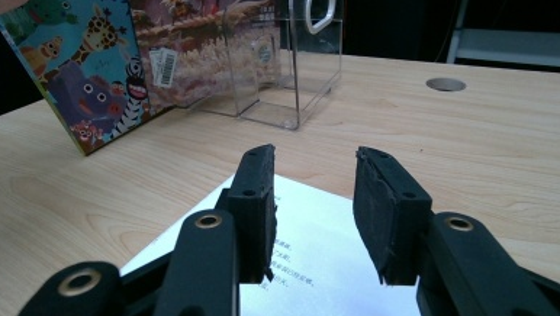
From where the picture was taken, pixel (489, 171) is about 26.3 centimeters away.
Of pixel (99, 35) and pixel (23, 218), the camera is closer to pixel (23, 218).
Seen from the camera, pixel (328, 86) lies at a depth of 39.9 centimeters.
In camera coordinates, pixel (274, 125) has a depth of 36.2 centimeters.
The direct distance between pixel (328, 86) and pixel (489, 171) works out to 20.7 centimeters.
Pixel (373, 131) has a depth from the camera of 33.4 centimeters.
